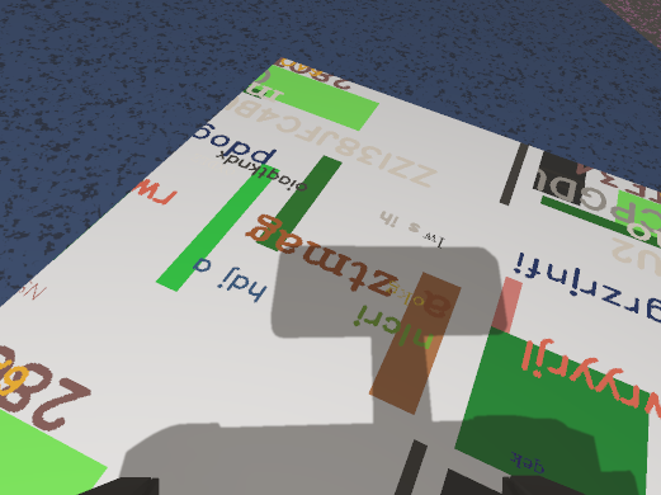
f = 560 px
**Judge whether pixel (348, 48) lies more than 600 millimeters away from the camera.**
No

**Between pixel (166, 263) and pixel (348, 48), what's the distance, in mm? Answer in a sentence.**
The distance is about 170 millimeters.

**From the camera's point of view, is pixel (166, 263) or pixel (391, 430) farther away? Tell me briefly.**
Looks like pixel (166, 263).

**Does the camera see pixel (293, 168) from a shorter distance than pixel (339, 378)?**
No

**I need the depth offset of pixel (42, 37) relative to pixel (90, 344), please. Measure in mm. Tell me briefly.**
105 millimeters farther.

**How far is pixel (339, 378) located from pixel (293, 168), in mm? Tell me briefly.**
About 96 millimeters, straight-line.

